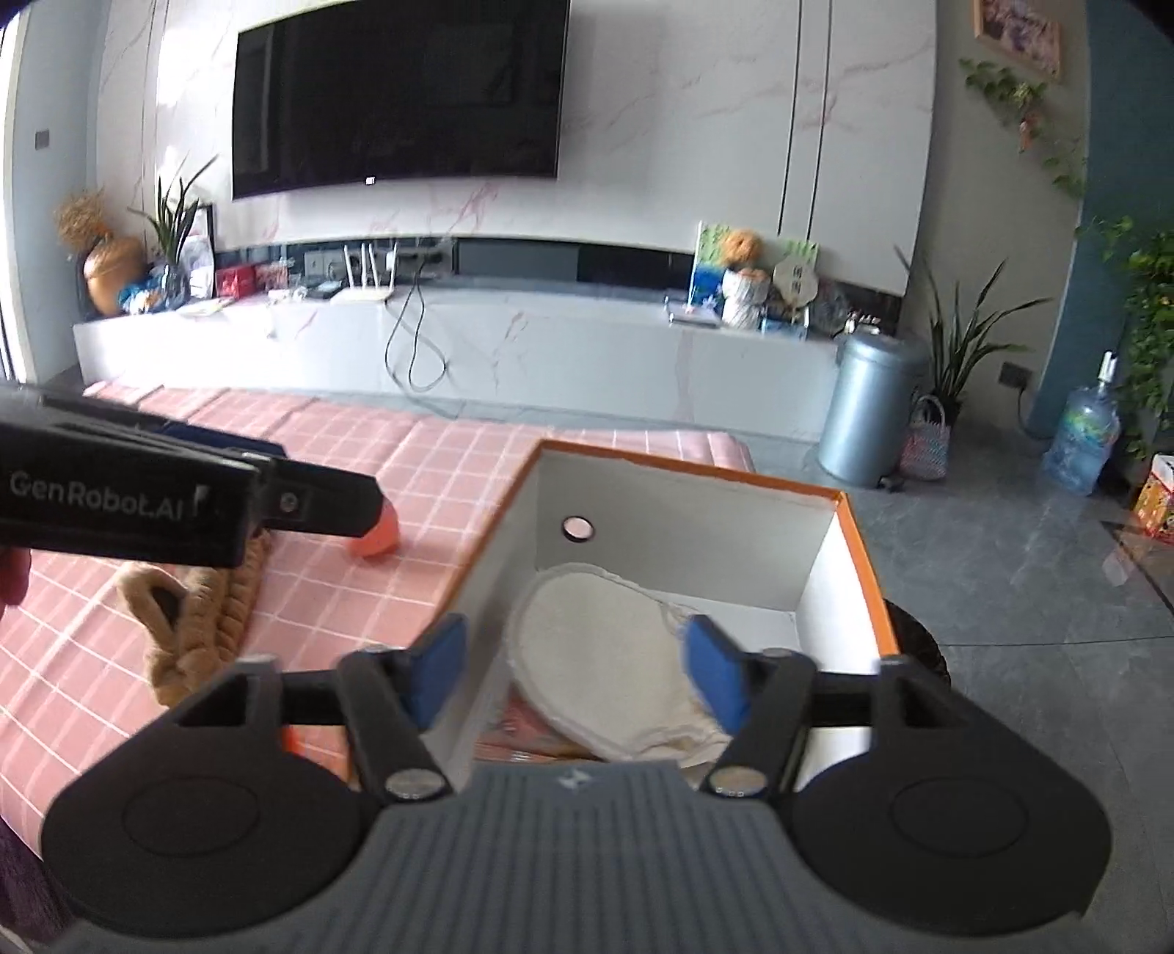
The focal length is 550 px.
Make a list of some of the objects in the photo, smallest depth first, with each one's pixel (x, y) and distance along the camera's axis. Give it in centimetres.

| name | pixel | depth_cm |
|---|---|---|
| brown plush toy | [196, 626] | 27.6 |
| white cloth item | [599, 657] | 28.8 |
| white storage box | [773, 562] | 36.7 |
| orange ball | [384, 537] | 40.4 |
| black television | [369, 92] | 127.0 |
| gray trash can | [866, 427] | 129.5 |
| woven handbag | [924, 456] | 138.0 |
| brown plush toy | [741, 249] | 141.7 |
| green potted plant | [959, 340] | 144.1 |
| green potted plant | [172, 220] | 151.2 |
| white router | [354, 293] | 158.2 |

